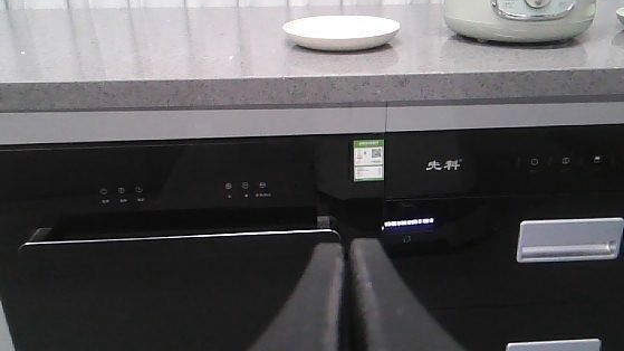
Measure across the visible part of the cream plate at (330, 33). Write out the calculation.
True size ≈ 17.1 cm
Edge pixels: (287, 33), (395, 33)
Size in pixels = 395 - 287 = 108 px
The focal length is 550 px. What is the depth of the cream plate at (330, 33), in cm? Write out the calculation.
Depth = focal length · true size / size in pixels = 550 · 17.1 / 108 = 87.1 cm
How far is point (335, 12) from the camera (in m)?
1.219
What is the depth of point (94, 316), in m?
0.862
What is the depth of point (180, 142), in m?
0.773
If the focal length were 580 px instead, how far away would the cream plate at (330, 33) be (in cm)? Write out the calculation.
Depth = focal length · true size / size in pixels = 580 · 17.1 / 108 = 91.8 cm
